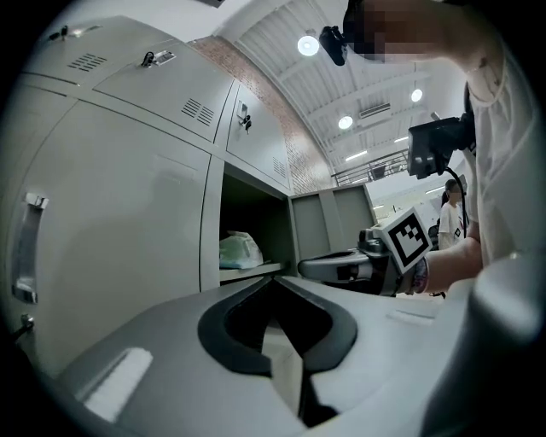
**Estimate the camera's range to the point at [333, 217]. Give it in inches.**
14.3 inches

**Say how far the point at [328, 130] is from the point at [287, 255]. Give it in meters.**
5.094 meters

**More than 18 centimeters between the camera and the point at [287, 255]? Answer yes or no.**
yes

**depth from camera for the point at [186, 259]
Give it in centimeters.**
14.3 centimeters

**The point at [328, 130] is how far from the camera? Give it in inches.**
152.2 inches

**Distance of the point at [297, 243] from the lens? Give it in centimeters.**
38.4 centimeters

